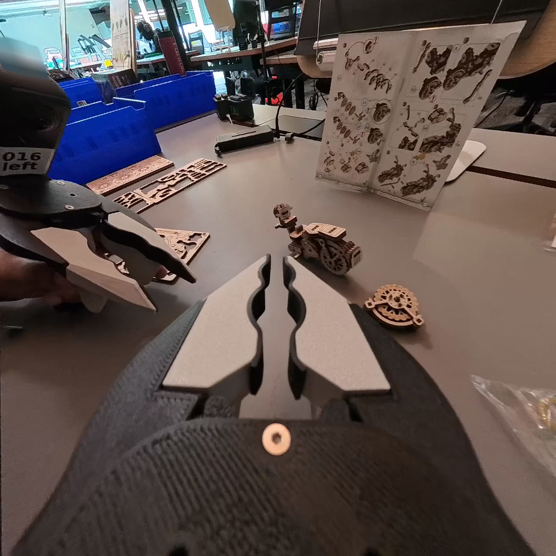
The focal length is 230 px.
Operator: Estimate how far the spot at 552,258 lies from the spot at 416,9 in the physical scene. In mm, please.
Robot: 292mm
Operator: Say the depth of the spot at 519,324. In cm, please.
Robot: 18.2cm
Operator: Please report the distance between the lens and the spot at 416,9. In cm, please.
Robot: 24.8cm
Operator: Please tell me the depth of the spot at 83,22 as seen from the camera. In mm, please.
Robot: 4163mm
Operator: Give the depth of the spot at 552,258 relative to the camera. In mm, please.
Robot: 219mm
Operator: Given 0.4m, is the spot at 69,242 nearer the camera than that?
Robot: yes
